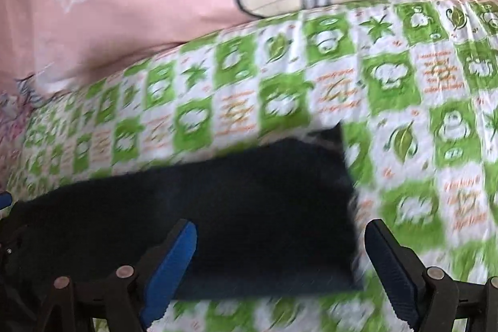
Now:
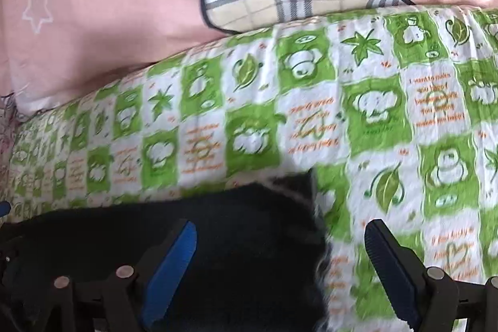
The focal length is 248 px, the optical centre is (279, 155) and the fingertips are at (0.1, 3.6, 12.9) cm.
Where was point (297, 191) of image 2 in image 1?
[329, 140]
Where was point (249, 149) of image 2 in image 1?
[281, 111]
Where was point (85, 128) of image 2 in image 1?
[113, 102]
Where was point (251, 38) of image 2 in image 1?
[280, 20]
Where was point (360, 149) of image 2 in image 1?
[378, 110]
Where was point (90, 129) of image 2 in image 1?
[118, 102]
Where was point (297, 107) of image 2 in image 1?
[324, 76]
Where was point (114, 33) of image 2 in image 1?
[149, 14]
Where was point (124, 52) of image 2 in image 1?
[157, 32]
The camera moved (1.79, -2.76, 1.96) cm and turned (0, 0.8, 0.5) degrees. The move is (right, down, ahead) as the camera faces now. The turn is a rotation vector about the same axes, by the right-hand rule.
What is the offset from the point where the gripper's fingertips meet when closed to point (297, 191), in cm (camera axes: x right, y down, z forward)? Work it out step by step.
Match in image 1: (329, 140)
Lens distortion: small
Corrected for the turn = (329, 140) rotated by (0, -0.8, -0.5) degrees = (325, 140)
Shift in y = 140 - 191 = -51 px
Pixels from centre = 140 - 155 = -15 px
Depth = (focal length × move down - pixels from centre × move ahead) / shift = (248 × (-2.76) - (-15) × 1.96) / (-51) = (-684.48 - (-29.4)) / (-51) = -655.08 / (-51) = 12.8 cm
Right of the camera = (x - centre x) × depth / focal length = (297 - 279) × 12.8 / 248 = 0.9 cm
Down from the camera = (y - centre y) × depth / focal length = (191 - 155) × 12.8 / 248 = 1.9 cm
Offset = (right, down, depth) - fingertips = (0.9, 1.9, 12.8) - (0.1, 3.6, 12.9) = (0.8, -1.7, -0.1) cm
Between the fingers? maybe
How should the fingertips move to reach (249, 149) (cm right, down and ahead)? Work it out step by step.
Match in image 1: (281, 111)
Lens distortion: small
Corrected for the turn = (281, 111) rotated by (0, -0.8, -0.5) degrees = (277, 111)
Shift in y = 111 - 149 = -38 px
Pixels from centre = 111 - 155 = -44 px
Depth = (focal length × move down - pixels from centre × move ahead) / shift = (248 × (-2.76) - (-44) × 1.96) / (-38) = (-684.48 - (-86.24)) / (-38) = -598.24 / (-38) = 15.7 cm
Right of the camera = (x - centre x) × depth / focal length = (249 - 279) × 15.7 / 248 = -1.9 cm
Down from the camera = (y - centre y) × depth / focal length = (149 - 155) × 15.7 / 248 = -0.4 cm
Offset = (right, down, depth) - fingertips = (-1.9, -0.4, 15.7) - (0.1, 3.6, 12.9) = (-2.0, -4.0, 2.8) cm
Between the fingers? no
